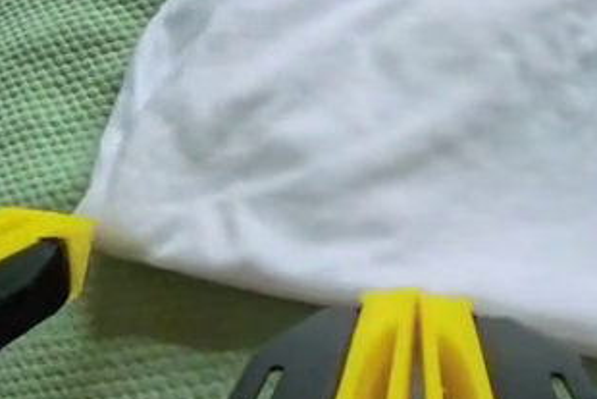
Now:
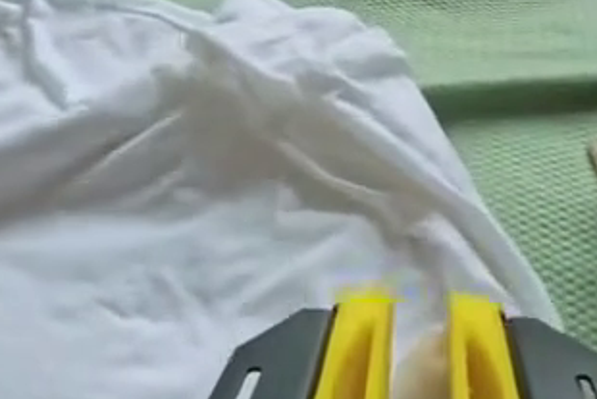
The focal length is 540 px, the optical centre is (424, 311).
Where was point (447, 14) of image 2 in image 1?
out of view
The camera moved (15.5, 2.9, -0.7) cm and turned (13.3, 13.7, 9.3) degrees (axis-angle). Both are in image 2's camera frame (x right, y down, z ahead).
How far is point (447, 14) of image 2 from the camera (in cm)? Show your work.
Same point in image 1: out of view, so can't triangulate
Estimated depth ≈ 44.0 cm
